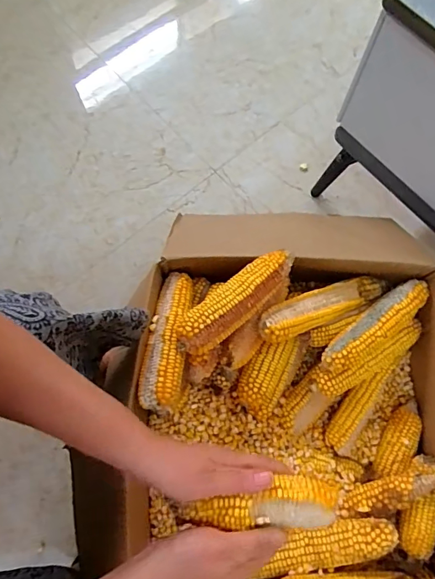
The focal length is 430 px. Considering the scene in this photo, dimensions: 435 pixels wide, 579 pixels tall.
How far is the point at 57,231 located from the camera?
922mm

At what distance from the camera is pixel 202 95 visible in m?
1.012

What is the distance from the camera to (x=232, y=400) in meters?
0.633

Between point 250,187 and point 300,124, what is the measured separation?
20.6 cm

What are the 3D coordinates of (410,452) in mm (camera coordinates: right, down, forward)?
(281, 238, 633)

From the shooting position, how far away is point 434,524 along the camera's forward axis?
579 mm

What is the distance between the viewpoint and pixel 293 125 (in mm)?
1017

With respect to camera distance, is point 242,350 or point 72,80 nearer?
point 242,350

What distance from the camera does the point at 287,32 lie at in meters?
1.119

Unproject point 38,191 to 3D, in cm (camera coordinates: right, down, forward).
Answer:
(-38.9, -21.3, 94.4)

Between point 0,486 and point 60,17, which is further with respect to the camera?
point 60,17

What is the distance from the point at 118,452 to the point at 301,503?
16.2 cm

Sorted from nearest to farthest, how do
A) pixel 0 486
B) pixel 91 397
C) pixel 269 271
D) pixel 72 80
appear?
pixel 91 397
pixel 269 271
pixel 0 486
pixel 72 80

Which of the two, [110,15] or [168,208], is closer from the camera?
[168,208]

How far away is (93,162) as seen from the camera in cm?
96.7

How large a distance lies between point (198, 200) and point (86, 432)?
68.7 cm

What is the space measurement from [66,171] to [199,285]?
1.668ft

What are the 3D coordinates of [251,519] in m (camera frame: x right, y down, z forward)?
(0.029, 0.196, 0.369)

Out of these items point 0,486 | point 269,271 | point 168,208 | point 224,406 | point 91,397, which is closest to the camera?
point 91,397

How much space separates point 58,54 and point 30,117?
170 mm

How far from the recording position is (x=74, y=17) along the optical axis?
1102mm

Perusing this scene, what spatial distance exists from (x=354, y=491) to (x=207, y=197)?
25.23 inches

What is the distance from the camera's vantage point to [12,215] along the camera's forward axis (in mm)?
929
